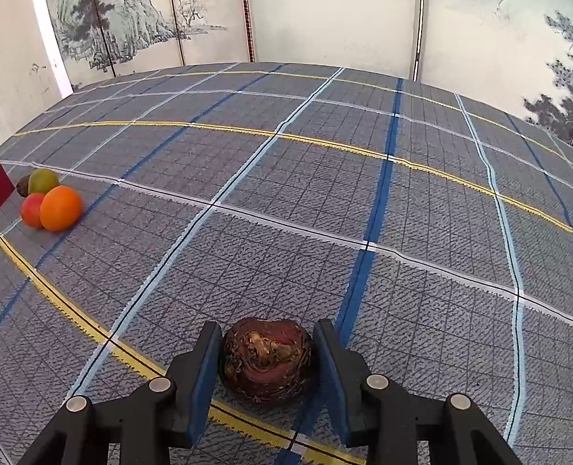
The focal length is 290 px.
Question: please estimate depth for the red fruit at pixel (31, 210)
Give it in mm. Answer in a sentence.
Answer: The distance between the lens and the red fruit at pixel (31, 210) is 173 mm.

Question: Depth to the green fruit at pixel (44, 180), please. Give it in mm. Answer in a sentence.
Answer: The z-distance from the camera to the green fruit at pixel (44, 180) is 198 mm.

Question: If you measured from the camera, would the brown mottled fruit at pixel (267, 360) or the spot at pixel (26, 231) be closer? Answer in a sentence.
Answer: From the camera's viewpoint, the closer of the brown mottled fruit at pixel (267, 360) and the spot at pixel (26, 231) is the brown mottled fruit at pixel (267, 360).

